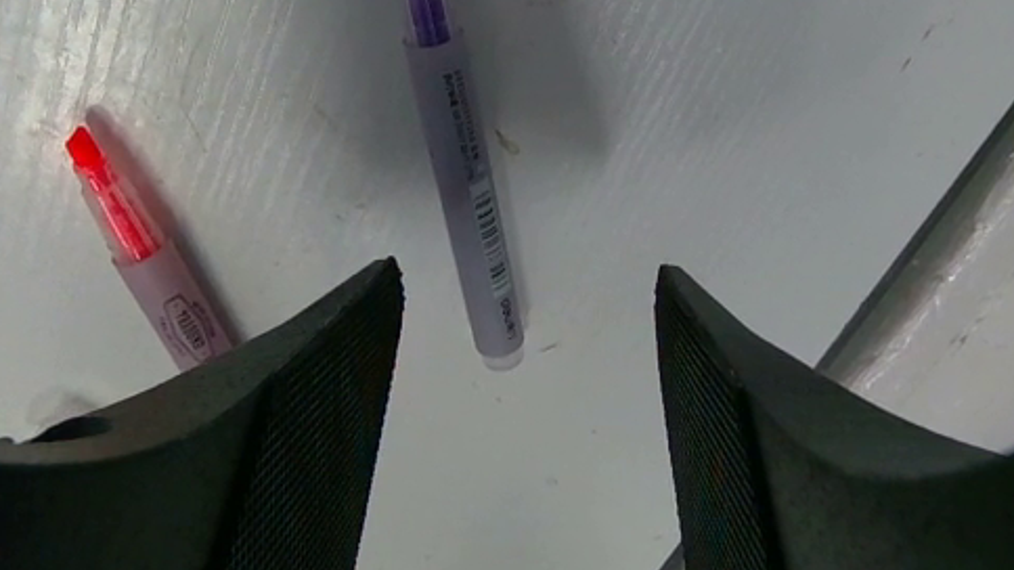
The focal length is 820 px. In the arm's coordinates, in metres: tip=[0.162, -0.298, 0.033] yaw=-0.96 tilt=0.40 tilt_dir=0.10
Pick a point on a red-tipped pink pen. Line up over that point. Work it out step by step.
Red-tipped pink pen: pixel (147, 258)
Where the gripper would land: (506, 208)
Gap right in the image ≈ -0.069 m
Gap up in the image ≈ -0.001 m
Image right, in the arm's axes = (cos(yaw), sin(yaw)) = (cos(-0.96), sin(-0.96)) = (0.574, -0.819)
Image up, in the arm's axes = (-sin(yaw), cos(yaw)) = (0.819, 0.574)
Move = gap right × image right + gap up × image up = -0.069 × (0.574, -0.819) + (-0.001) × (0.819, 0.574) = (-0.040, 0.056) m
New position = tip + move = (0.162, -0.298) + (-0.040, 0.056) = (0.122, -0.242) m
Length of the move = √((-0.040)² + 0.056²) = 0.069 m
Lined up to begin with (within 0.02 m)? 0.069 ≥ 0.02, so no
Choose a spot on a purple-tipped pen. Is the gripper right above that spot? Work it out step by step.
Purple-tipped pen: pixel (430, 28)
Where the gripper would land: (506, 208)
Gap right in the image ≈ -0.013 m
Gap up in the image ≈ 0.041 m
Image right, in the arm's axes = (cos(yaw), sin(yaw)) = (cos(-0.96), sin(-0.96)) = (0.574, -0.819)
Image up, in the arm's axes = (-sin(yaw), cos(yaw)) = (0.819, 0.574)
Move = gap right × image right + gap up × image up = -0.013 × (0.574, -0.819) + 0.041 × (0.819, 0.574) = (0.026, 0.034) m
New position = tip + move = (0.162, -0.298) + (0.026, 0.034) = (0.188, -0.264) m
Length of the move = √(0.026² + 0.034²) = 0.043 m
Lined up (within 0.02 m)? 0.043 ≥ 0.02, so no
